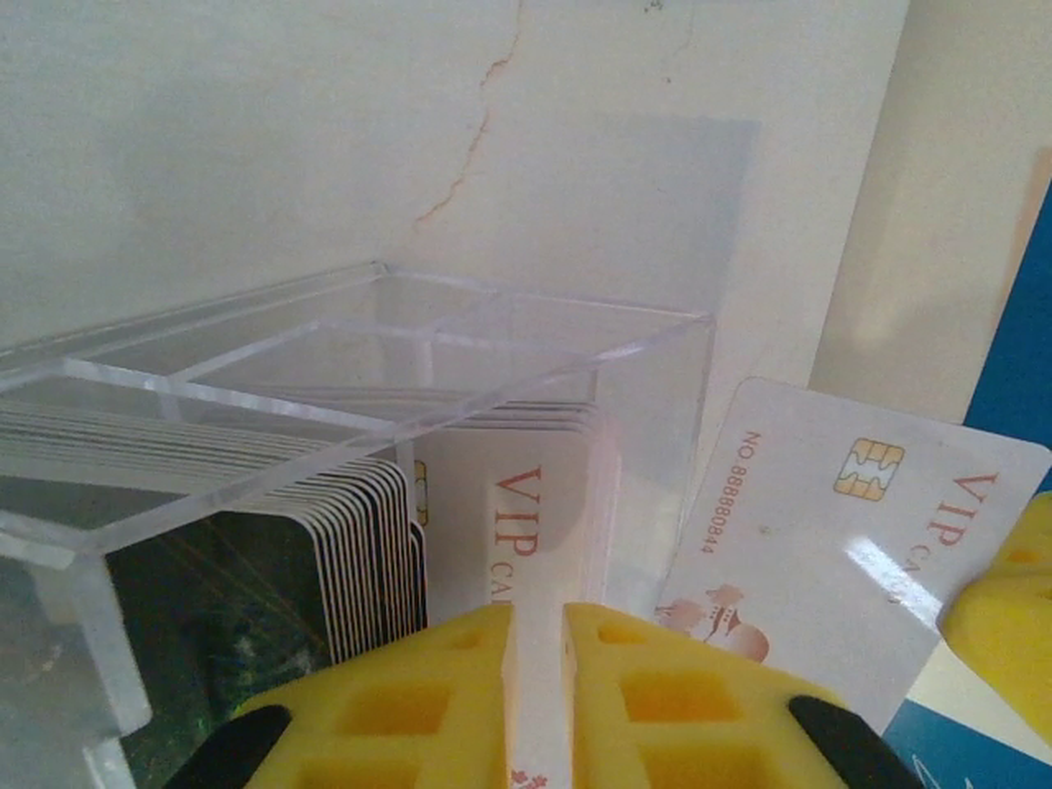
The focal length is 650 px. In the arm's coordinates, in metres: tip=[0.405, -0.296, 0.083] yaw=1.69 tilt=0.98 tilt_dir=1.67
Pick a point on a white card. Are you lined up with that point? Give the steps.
White card: pixel (855, 526)
Spot straight below the gripper: (518, 624)
Gap right in the image ≈ 0.069 m
Gap up in the image ≈ -0.011 m (measured in the arm's xy plane; from this camera angle, the point appears above the landing spot)
Image right, in the arm's axes = (cos(yaw), sin(yaw)) = (cos(1.69), sin(1.69)) = (-0.119, 0.993)
Image up, in the arm's axes = (-sin(yaw), cos(yaw)) = (-0.993, -0.119)
Move = gap right × image right + gap up × image up = 0.069 × (-0.119, 0.993) + (-0.011) × (-0.993, -0.119) = (0.003, 0.070) m
Target = tip + move = (0.405, -0.296) + (0.003, 0.070) = (0.408, -0.226) m
Distance to move = √(0.003² + 0.070²) = 0.070 m
Lined up (within 0.02 m)? 0.070 ≥ 0.02, so no
